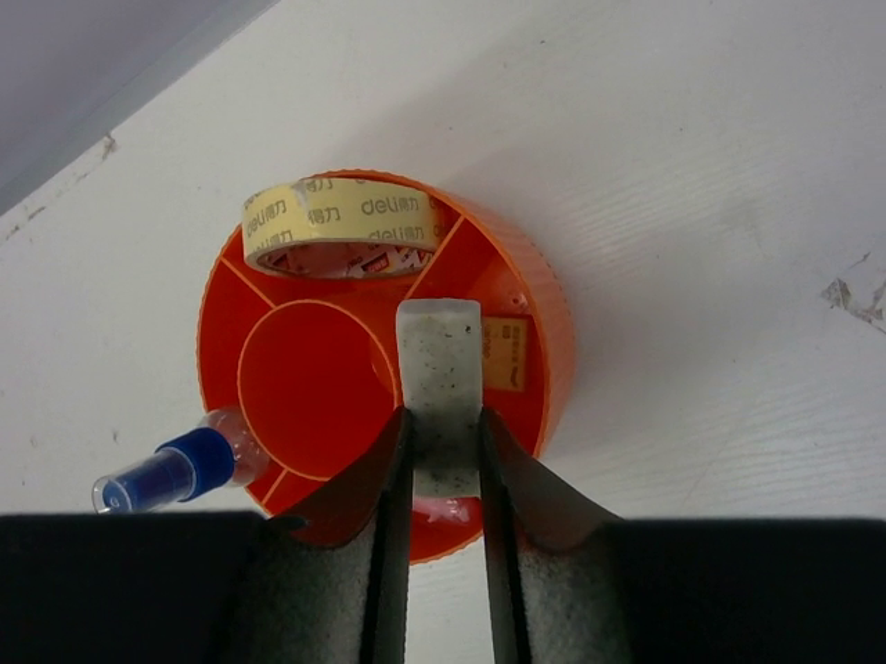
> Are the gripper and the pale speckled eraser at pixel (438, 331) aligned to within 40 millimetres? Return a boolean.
True
